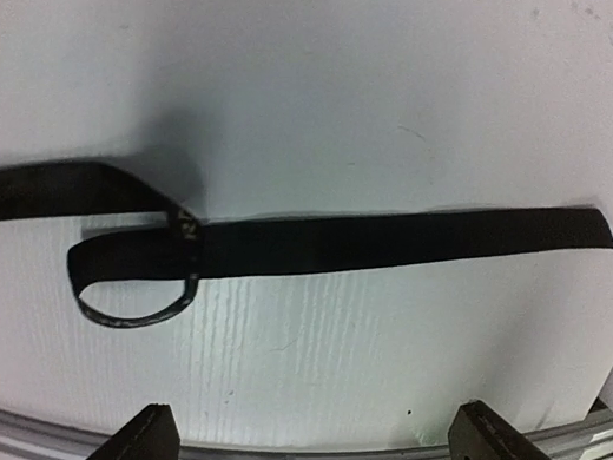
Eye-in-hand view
From the surface at column 452, row 227 to the surface at column 15, row 401 it is 27.2 cm.
In this image, the depth of the surface at column 333, row 357 is roughly 20.5 cm.
The surface at column 15, row 401 sits 19.1 cm from the camera.
